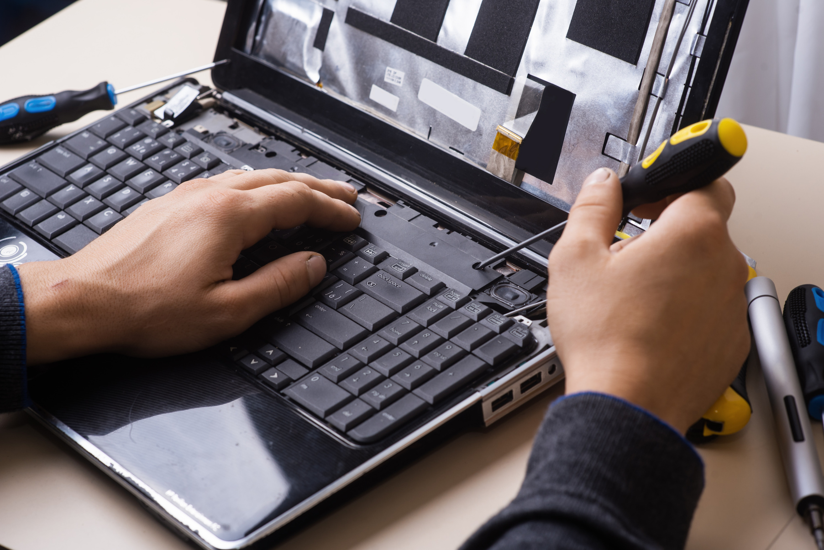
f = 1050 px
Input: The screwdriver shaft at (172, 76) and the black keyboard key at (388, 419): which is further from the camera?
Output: It would be the screwdriver shaft.
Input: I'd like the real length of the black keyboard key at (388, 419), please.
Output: Roughly 0.035 meters at its longest.
